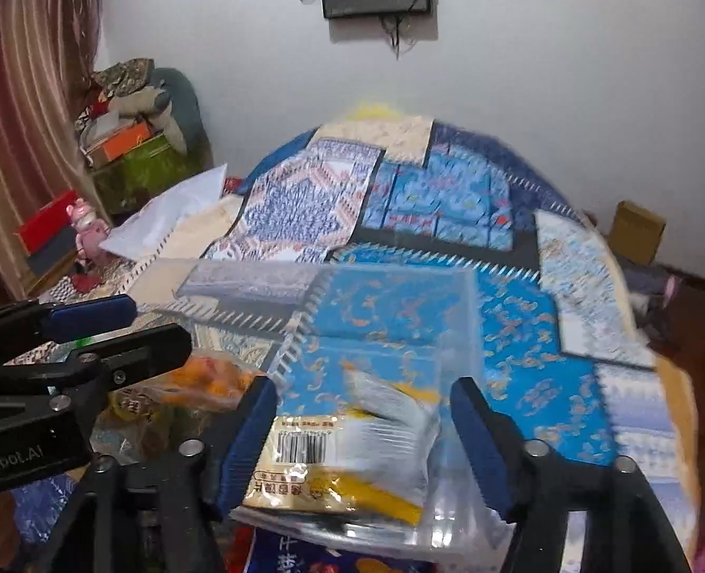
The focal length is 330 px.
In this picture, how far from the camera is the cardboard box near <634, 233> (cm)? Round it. 80 cm
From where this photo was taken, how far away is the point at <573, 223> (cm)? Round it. 39 cm
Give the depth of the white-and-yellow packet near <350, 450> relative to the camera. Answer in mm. 148 mm
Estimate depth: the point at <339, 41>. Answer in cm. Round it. 101 cm
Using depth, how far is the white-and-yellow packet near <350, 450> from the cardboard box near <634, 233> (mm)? 1199 mm
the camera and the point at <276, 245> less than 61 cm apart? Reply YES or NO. YES
